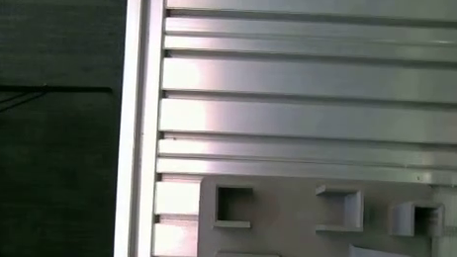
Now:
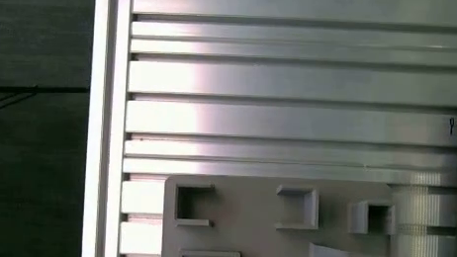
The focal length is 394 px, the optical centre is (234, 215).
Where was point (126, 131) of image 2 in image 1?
[159, 130]
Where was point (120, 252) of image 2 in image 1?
[153, 254]
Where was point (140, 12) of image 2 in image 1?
[174, 7]
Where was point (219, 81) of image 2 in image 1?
[257, 79]
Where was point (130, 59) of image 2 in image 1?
[163, 56]
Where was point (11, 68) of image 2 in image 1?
[20, 67]
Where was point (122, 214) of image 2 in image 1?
[154, 216]
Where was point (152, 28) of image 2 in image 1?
[187, 23]
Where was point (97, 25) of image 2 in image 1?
[129, 21]
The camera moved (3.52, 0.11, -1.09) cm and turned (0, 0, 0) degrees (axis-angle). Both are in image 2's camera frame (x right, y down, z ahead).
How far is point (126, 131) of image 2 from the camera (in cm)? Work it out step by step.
Same point in image 1: (159, 130)
Lens distortion: small
Without the rotation = (159, 130) rotated by (0, 0, 0) degrees = (159, 130)
Parallax in x = 159 − 126 = 33 px
Pixels from centre = 159 − 234 = -75 px
Depth = (focal length × move right − pixels from centre × move ahead) ÷ parallax = (394 × 3.52 − (-75) × (-1.09)) ÷ 33 = (1386.88 − 81.75) ÷ 33 = 1305.13 ÷ 33 = 39.5 cm
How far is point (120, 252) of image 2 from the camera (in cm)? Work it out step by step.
Same point in image 1: (153, 254)
Lens distortion: small
Without the rotation = (153, 254) rotated by (0, 0, 0) degrees = (153, 254)
Parallax in x = 153 − 120 = 33 px
Pixels from centre = 153 − 234 = -81 px
Depth = (focal length × move right − pixels from centre × move ahead) ÷ parallax = (394 × 3.52 − (-81) × (-1.09)) ÷ 33 = (1386.88 − 88.29) ÷ 33 = 1298.59 ÷ 33 = 39.4 cm
